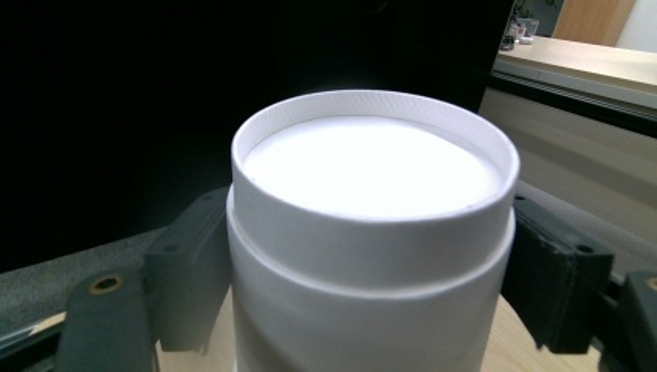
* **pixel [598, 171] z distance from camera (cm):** 120.3
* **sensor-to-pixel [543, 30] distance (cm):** 339.4
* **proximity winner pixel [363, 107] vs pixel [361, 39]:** pixel [363, 107]
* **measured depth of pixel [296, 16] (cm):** 101.9
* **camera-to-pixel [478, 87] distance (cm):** 114.1
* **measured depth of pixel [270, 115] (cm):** 9.3
